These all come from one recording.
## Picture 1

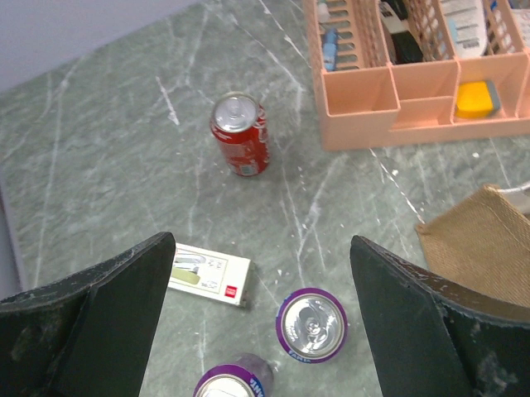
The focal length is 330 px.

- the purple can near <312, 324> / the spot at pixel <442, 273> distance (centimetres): 19.7
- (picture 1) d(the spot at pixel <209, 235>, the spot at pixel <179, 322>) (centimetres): 11.5
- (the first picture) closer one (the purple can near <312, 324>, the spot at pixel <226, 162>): purple can near <312, 324>
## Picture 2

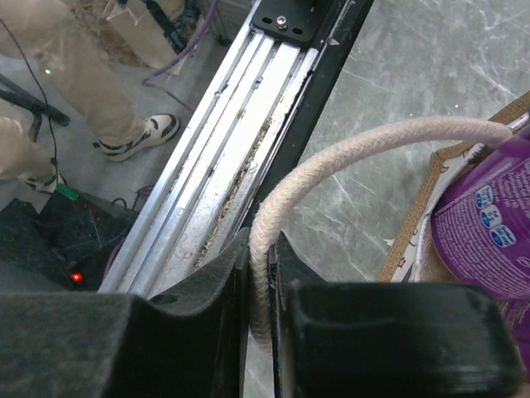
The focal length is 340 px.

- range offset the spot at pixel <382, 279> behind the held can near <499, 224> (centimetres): 16.8
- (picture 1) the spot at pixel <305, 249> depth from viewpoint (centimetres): 41.6
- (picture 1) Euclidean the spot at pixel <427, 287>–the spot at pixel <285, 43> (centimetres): 52.5
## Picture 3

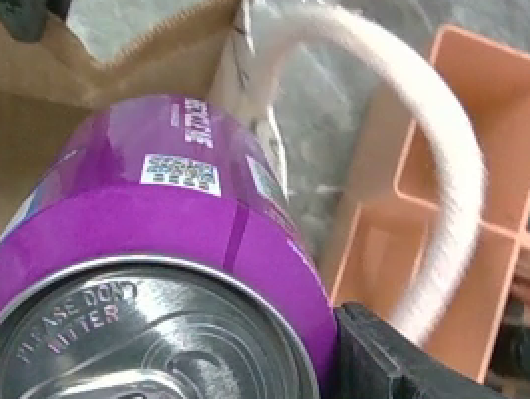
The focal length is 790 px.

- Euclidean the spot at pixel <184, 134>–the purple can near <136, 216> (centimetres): 3.9
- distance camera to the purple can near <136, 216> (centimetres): 11.6
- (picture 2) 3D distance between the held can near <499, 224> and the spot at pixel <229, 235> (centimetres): 23.8
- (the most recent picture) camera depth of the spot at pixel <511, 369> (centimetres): 38.2
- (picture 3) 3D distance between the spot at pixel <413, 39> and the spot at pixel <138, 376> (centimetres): 38.1
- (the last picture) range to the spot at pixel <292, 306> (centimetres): 11.9
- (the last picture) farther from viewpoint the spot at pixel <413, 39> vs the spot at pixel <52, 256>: spot at pixel <413, 39>
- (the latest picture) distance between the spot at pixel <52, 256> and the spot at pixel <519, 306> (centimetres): 37.7
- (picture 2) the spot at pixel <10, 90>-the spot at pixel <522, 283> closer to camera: spot at pixel <522, 283>
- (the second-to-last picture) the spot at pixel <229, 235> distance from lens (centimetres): 33.0
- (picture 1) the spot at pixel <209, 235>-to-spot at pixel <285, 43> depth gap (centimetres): 9.5
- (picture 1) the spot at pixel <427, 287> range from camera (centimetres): 8.4
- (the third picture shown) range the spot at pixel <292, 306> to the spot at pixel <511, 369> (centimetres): 29.4
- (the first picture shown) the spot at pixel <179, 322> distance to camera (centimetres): 40.0
